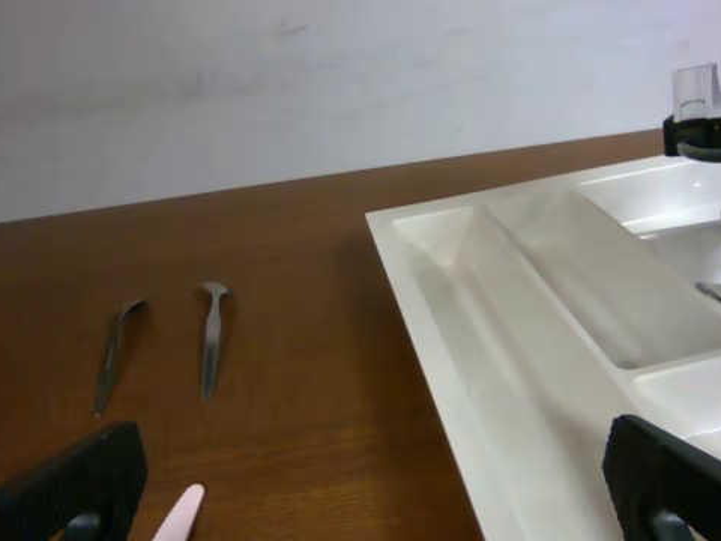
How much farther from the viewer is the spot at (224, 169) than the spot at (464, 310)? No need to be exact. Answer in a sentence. The depth of the spot at (224, 169) minus the depth of the spot at (464, 310) comes out to 235 mm.
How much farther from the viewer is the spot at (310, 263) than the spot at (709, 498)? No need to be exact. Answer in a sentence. The depth of the spot at (310, 263) minus the depth of the spot at (709, 498) comes out to 388 mm.
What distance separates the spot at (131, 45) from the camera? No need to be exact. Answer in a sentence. Relative to the camera, the spot at (131, 45) sits at a depth of 527 mm.
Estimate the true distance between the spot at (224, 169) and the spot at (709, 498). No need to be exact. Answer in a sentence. Between the spot at (224, 169) and the spot at (709, 498), the distance is 600 mm.
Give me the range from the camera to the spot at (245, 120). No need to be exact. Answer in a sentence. Relative to the camera, the spot at (245, 120) sits at a depth of 573 mm.
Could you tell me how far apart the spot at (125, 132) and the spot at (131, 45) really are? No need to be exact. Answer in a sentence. Measured in 3D, the distance from the spot at (125, 132) to the spot at (131, 45) is 98 mm.
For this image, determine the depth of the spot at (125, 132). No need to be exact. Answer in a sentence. The spot at (125, 132) lies at roughly 575 mm from the camera.
